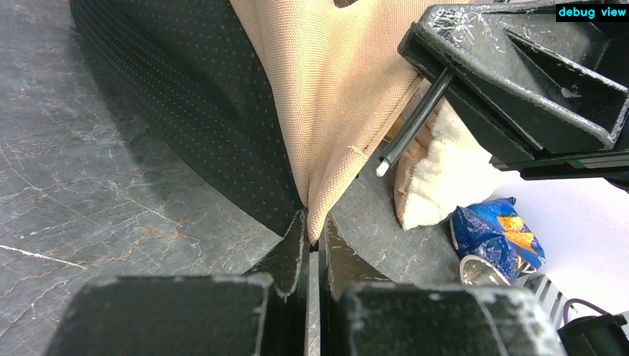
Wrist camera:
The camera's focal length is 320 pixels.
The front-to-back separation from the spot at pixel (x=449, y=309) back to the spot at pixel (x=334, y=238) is 3 in.
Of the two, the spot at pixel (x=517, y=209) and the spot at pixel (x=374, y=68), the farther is the spot at pixel (x=517, y=209).
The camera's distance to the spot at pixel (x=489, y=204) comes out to 26 in.
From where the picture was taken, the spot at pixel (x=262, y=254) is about 14 in away.
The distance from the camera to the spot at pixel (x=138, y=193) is 13 in.
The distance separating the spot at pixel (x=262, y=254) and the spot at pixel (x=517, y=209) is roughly 24 in.
